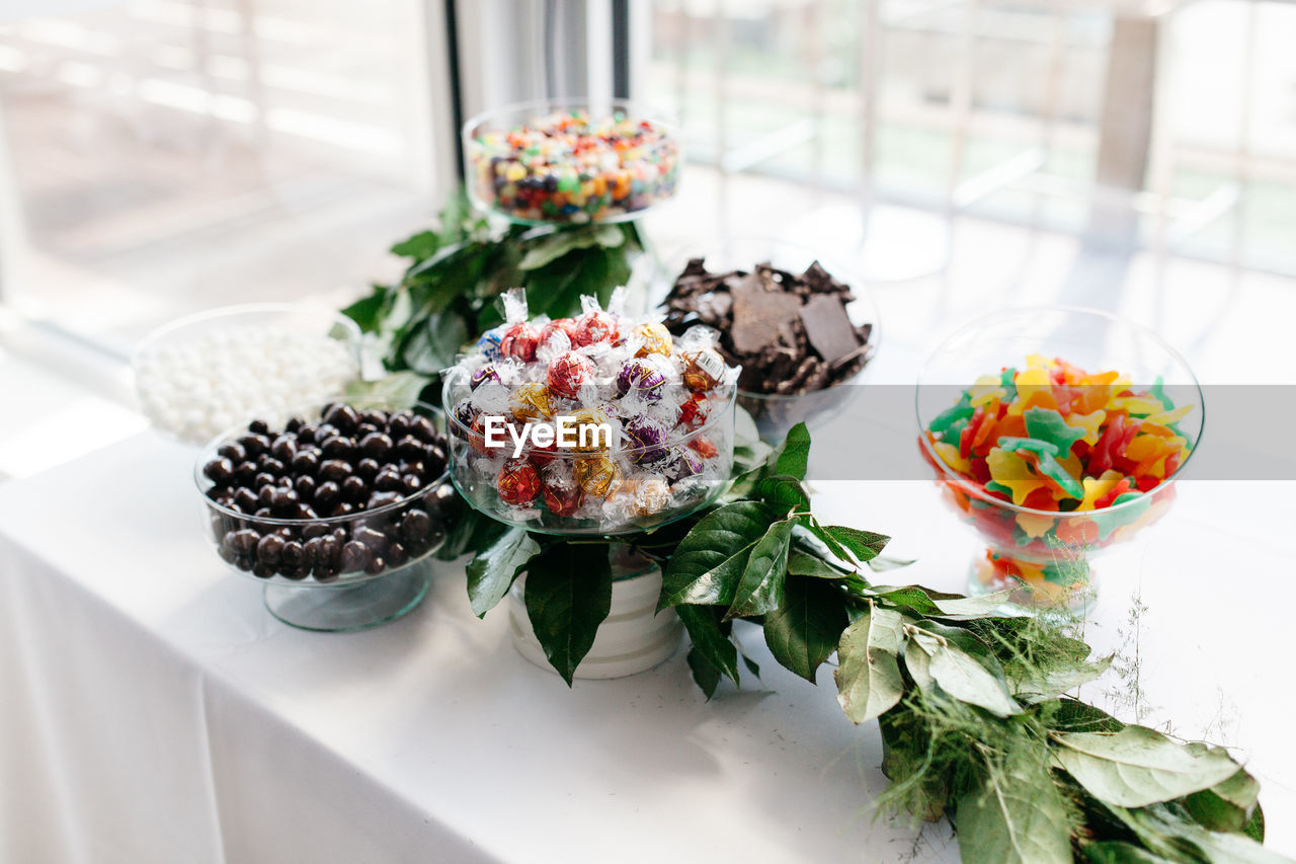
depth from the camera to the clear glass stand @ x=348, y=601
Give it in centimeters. Its depth is about 112.3 centimeters.
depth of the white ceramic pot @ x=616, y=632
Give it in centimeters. Its depth is about 104.3 centimeters.
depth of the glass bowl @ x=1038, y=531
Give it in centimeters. Its depth is about 100.7 centimeters.
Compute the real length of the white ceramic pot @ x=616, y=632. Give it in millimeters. 111 millimeters.
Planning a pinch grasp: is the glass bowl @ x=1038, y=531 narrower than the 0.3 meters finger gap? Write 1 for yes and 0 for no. 1
